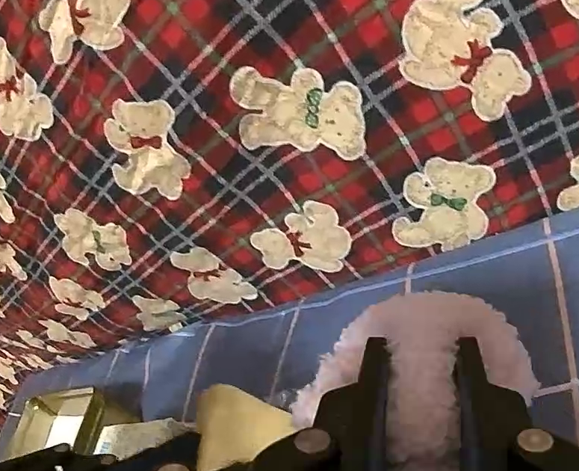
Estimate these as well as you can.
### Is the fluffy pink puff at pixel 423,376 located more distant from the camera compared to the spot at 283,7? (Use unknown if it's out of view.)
Nope.

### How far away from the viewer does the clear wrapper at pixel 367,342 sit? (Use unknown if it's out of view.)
unknown

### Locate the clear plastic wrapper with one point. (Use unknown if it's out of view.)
unknown

